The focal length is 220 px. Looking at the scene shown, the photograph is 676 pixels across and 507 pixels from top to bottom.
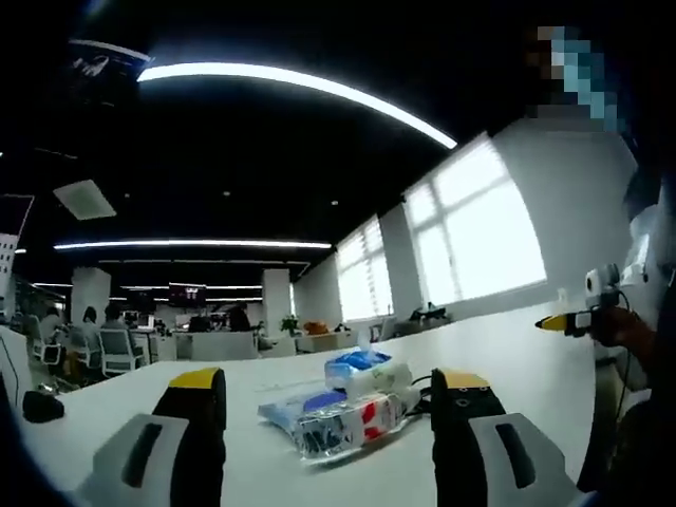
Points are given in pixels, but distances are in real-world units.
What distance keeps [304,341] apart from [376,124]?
3.33 metres

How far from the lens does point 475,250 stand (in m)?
2.25

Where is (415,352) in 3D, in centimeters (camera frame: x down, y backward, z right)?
(31.7, -75.6, 30.7)

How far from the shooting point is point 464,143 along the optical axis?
2246 millimetres

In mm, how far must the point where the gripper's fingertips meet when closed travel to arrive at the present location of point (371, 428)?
154

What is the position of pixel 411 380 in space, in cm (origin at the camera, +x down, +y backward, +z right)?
(17.1, -29.3, 11.8)

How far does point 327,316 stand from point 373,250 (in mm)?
2193

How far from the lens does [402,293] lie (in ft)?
11.07

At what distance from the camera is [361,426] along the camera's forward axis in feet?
0.64

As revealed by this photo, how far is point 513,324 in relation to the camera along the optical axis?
72.0cm

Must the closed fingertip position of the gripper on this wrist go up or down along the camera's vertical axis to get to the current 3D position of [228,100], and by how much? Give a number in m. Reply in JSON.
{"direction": "up", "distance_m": 1.756}

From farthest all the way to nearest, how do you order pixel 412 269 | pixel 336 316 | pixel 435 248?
pixel 336 316
pixel 412 269
pixel 435 248

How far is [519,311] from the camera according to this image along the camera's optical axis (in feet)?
3.60

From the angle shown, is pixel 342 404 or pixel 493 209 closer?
pixel 342 404

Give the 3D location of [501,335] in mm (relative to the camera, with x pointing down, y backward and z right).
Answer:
(246, -615, 608)

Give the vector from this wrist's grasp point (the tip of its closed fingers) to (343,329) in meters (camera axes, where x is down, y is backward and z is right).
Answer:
(1.003, -3.609, 0.179)

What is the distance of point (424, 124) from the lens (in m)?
1.81

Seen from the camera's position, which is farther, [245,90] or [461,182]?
[461,182]

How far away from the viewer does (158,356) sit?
286.2cm

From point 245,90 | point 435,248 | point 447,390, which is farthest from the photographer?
point 435,248

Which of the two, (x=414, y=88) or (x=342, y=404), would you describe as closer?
(x=342, y=404)

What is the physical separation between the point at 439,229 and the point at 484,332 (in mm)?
2291

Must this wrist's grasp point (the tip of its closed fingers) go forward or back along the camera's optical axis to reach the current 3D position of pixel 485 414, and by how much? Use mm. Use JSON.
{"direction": "back", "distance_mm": 69}

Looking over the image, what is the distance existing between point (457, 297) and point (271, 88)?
3.15m

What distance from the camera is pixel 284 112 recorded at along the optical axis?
1974 mm

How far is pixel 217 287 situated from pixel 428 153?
548.2 cm

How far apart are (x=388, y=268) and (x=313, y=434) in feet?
12.14
